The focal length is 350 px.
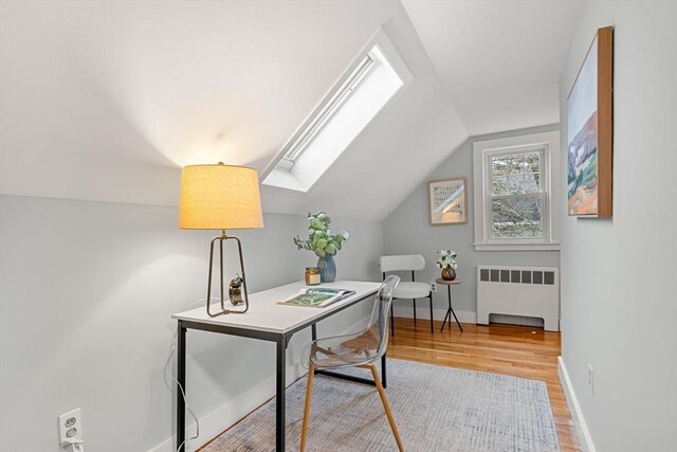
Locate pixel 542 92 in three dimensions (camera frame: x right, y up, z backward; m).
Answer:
(1.56, 1.02, -2.71)

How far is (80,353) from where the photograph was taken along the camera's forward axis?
4.30 feet

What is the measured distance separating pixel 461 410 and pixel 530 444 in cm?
40

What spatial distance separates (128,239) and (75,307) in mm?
315

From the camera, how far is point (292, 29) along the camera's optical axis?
1.37m

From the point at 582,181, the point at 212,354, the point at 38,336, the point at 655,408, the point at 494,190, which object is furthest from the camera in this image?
the point at 494,190

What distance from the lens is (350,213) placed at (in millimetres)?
3441

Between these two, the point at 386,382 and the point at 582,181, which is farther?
the point at 386,382

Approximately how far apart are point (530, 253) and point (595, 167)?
263 cm

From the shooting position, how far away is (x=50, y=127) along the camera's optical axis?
107 cm

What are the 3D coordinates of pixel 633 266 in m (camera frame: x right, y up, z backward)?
(0.87, -0.12, -1.04)

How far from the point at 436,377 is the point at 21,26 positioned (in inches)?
107

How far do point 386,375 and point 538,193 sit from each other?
2.52 meters

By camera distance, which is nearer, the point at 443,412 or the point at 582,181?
the point at 582,181

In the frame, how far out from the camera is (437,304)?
4.10 meters

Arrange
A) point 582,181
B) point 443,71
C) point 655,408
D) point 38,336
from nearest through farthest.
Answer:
point 655,408 < point 38,336 < point 582,181 < point 443,71

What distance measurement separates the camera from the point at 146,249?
5.09 ft

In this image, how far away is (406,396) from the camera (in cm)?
224

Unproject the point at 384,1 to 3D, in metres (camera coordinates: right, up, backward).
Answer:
(0.20, 1.00, -1.57)

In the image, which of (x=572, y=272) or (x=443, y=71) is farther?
(x=443, y=71)

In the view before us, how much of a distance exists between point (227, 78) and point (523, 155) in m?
3.39

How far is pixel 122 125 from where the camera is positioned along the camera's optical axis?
48.1 inches

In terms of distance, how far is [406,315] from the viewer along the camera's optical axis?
13.8 ft
